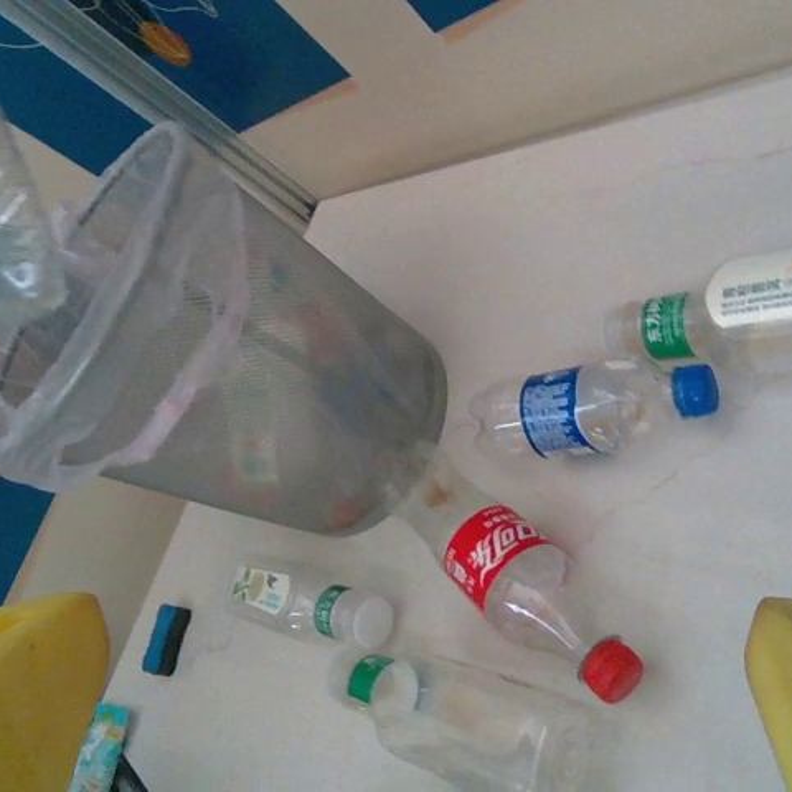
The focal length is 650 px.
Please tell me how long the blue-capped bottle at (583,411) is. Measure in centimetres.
I make the blue-capped bottle at (583,411) about 15.1 centimetres.
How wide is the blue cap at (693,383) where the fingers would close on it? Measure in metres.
Maybe 0.026 metres.
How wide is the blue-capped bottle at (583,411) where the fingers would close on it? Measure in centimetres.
Somewhere near 5.6 centimetres.
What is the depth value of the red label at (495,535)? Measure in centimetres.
It's 39.8 centimetres away.
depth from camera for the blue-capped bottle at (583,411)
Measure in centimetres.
I'd say 39.4 centimetres.
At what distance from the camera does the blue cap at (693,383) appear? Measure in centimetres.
36.7 centimetres, roughly.
